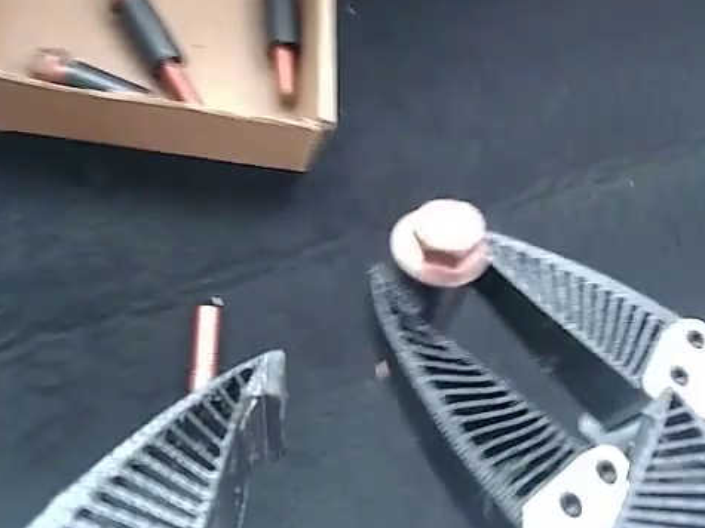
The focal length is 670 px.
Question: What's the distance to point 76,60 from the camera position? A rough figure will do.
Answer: Point 76,60 sits about 30 centimeters away.

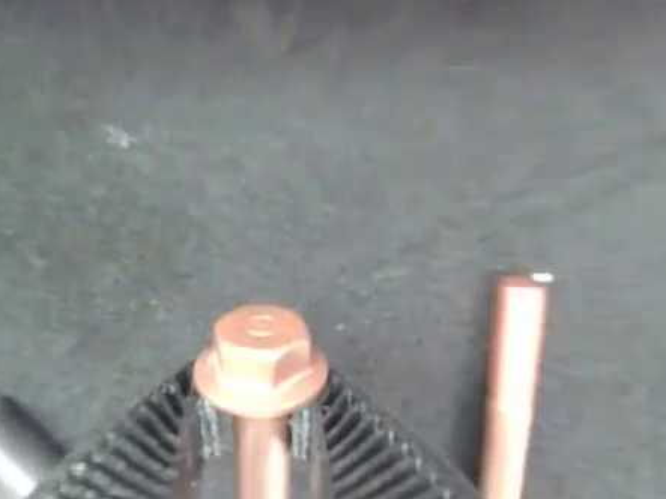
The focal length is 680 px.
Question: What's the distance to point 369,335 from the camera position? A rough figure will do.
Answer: Point 369,335 sits about 14 centimeters away.

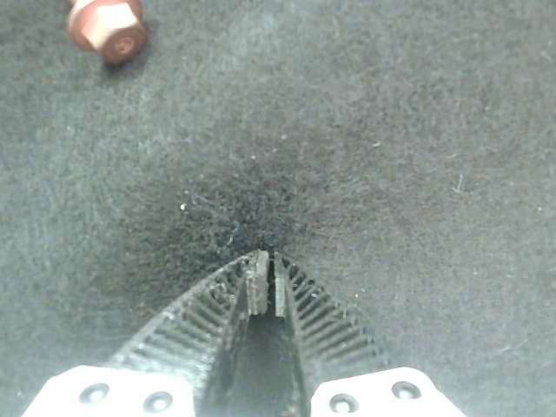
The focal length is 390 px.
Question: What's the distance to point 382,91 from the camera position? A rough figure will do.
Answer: Point 382,91 sits about 15 centimeters away.

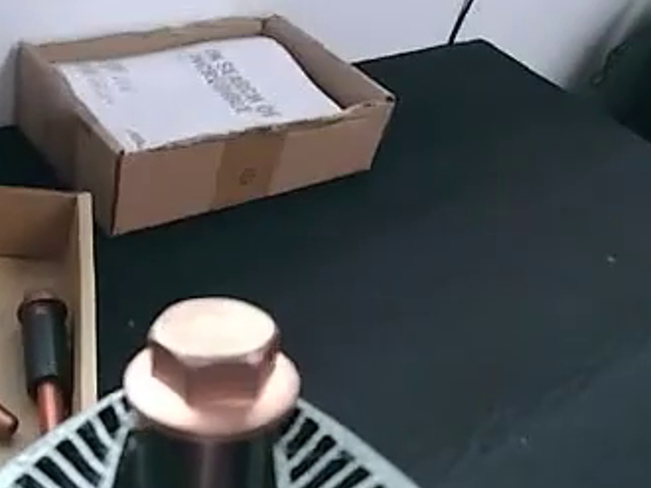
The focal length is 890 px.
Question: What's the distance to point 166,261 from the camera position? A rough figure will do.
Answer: Point 166,261 sits about 44 centimeters away.

